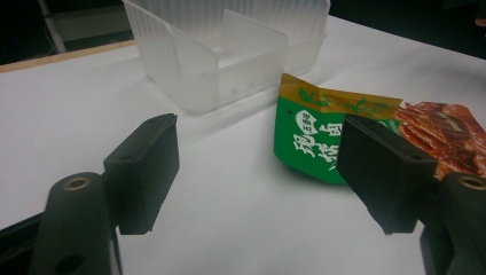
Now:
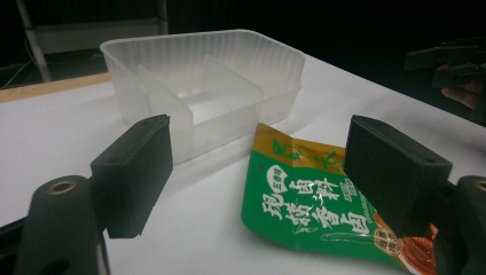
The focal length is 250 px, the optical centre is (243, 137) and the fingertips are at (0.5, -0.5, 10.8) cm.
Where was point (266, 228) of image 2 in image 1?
[301, 164]
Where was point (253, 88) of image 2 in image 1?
[277, 35]
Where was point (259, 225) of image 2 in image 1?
[294, 161]
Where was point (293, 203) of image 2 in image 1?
[325, 144]
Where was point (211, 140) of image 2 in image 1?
[236, 89]
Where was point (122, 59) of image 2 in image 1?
[142, 5]
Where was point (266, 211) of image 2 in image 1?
[298, 149]
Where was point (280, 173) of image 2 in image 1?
[309, 117]
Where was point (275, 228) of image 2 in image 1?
[310, 165]
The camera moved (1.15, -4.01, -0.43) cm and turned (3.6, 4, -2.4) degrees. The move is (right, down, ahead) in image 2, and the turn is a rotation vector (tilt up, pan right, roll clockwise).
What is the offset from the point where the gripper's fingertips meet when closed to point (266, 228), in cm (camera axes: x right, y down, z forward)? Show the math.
Same point in image 1: (301, 164)
Lens distortion: small
Without the rotation = (301, 164) rotated by (-3.6, -4, 2.4) degrees = (282, 182)
Disparity in y = 182 - 228 = -46 px
Pixels from centre = 182 - 137 = 45 px
Depth = (focal length * move down - pixels from centre * move ahead) / disparity = (250 * (-4.01) - 45 * (-0.43)) / (-46) = (-1002.5 - (-19.35)) / (-46) = -983.15 / (-46) = 21.4 cm
Right of the camera = (x - centre x) * depth / focal length = (266 - 243) * 21.4 / 250 = 2.0 cm
Down from the camera = (y - centre y) * depth / focal length = (228 - 137) * 21.4 / 250 = 7.8 cm
From the fingertips = (right, down, depth) - fingertips = (2.0, 7.8, 21.4) - (0.5, -0.5, 10.8) = (1.5, 8.3, 10.6) cm
Would the fingertips close on that exact spot? no
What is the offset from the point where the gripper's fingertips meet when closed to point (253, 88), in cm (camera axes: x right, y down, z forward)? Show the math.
Same point in image 1: (277, 35)
Lens distortion: small
Without the rotation = (277, 35) rotated by (-3.6, -4, 2.4) degrees = (263, 55)
Disparity in y = 55 - 88 = -33 px
Pixels from centre = 55 - 137 = -82 px
Depth = (focal length * move down - pixels from centre * move ahead) / disparity = (250 * (-4.01) - (-82) * (-0.43)) / (-33) = (-1002.5 - 35.26) / (-33) = -1037.76 / (-33) = 31.4 cm
Right of the camera = (x - centre x) * depth / focal length = (253 - 243) * 31.4 / 250 = 1.3 cm
Down from the camera = (y - centre y) * depth / focal length = (88 - 137) * 31.4 / 250 = -6.2 cm
From the fingertips = (right, down, depth) - fingertips = (1.3, -6.2, 31.4) - (0.5, -0.5, 10.8) = (0.8, -5.7, 20.6) cm
Would the fingertips close on that exact spot? no
